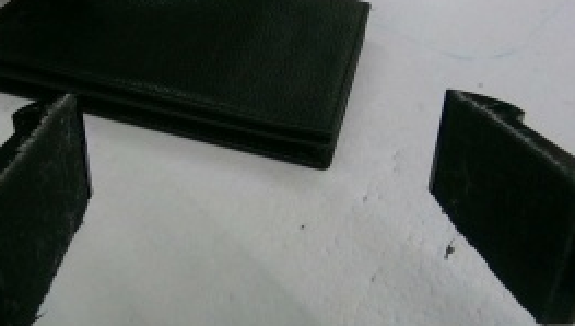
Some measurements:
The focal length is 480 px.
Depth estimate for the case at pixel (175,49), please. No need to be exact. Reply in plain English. Around 207 millimetres.
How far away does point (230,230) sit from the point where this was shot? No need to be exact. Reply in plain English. That's 168 millimetres.
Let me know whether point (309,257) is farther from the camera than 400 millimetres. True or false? False
